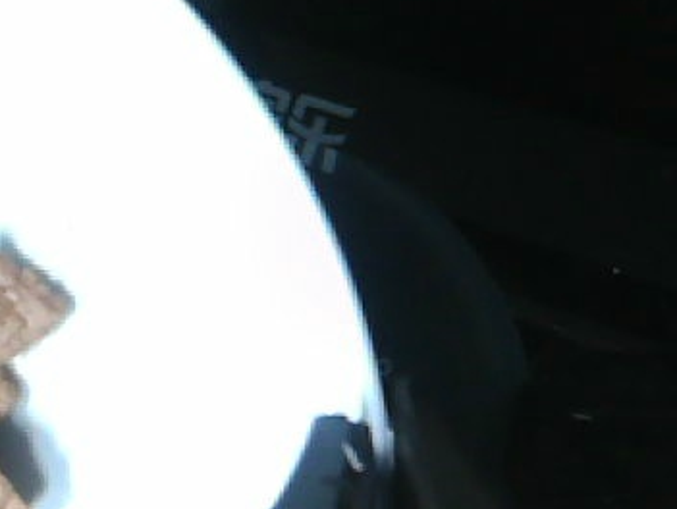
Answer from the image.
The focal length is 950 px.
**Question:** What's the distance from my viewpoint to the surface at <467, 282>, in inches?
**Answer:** The camera is 7.3 in from the surface at <467, 282>.

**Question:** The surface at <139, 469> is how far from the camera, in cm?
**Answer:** I'd estimate 13.5 cm.

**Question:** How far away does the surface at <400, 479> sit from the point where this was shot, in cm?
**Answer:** Roughly 9.6 cm from the viewpoint.

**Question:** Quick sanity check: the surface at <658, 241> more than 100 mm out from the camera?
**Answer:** Yep

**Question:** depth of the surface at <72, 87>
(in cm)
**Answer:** The camera is 12.6 cm from the surface at <72, 87>.

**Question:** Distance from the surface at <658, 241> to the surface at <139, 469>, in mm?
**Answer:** Around 104 mm.

